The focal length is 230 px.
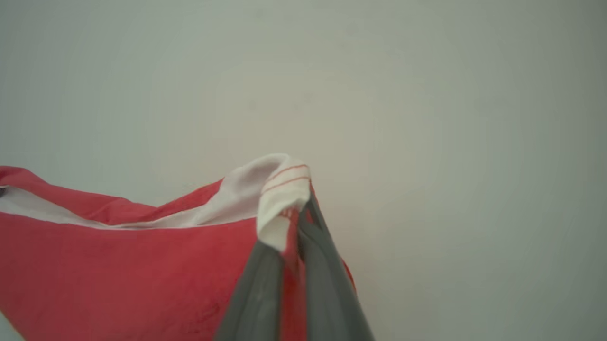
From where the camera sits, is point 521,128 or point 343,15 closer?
point 521,128

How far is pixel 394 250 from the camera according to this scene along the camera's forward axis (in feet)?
0.841

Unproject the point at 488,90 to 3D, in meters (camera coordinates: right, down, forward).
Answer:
(0.179, -0.096, 0.223)

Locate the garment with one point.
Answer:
(118, 270)

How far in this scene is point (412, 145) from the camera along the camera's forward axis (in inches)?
9.56

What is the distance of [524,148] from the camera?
0.218m

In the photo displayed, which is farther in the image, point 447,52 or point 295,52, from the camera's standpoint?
point 295,52

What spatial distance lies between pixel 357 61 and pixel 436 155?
0.130m

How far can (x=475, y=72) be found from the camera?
0.225 metres

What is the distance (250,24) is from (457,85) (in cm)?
24.1

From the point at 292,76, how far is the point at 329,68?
0.042 meters

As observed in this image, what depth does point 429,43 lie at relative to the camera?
0.768 ft

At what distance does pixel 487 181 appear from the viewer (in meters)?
0.228

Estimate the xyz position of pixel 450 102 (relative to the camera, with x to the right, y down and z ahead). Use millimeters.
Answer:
(146, -87, 231)

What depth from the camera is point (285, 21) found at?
266 mm

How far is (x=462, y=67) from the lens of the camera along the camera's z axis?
0.747 feet

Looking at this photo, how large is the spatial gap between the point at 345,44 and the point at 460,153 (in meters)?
0.167
